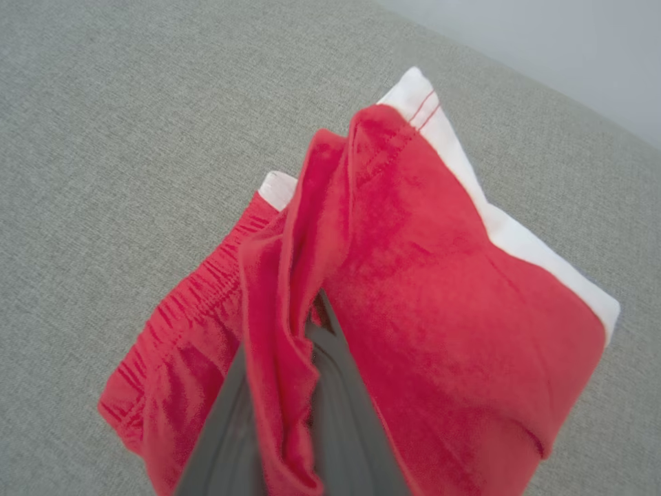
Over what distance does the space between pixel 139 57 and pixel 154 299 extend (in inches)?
5.96

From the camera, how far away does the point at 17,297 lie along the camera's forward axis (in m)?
0.142

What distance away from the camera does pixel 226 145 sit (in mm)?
182

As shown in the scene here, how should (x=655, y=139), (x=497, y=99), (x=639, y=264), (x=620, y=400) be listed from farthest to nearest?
(x=655, y=139) → (x=497, y=99) → (x=639, y=264) → (x=620, y=400)

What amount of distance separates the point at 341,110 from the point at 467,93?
0.295ft

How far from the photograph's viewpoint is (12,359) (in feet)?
0.440

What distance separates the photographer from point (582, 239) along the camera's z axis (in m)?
0.194

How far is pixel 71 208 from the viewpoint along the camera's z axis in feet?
0.520

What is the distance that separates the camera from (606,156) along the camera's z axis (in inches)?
8.98

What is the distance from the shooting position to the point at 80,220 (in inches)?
6.17

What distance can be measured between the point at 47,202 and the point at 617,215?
0.315m

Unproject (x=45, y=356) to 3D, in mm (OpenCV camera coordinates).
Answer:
(-128, 49, 136)

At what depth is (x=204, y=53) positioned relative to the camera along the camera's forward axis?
0.208 metres

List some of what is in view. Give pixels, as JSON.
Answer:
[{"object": "red shorts", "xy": [449, 304]}]

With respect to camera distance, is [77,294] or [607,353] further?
[607,353]

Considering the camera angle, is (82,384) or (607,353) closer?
(82,384)

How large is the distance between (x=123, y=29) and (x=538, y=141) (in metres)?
0.271

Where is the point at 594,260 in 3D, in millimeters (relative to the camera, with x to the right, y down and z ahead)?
(144, 7, 190)
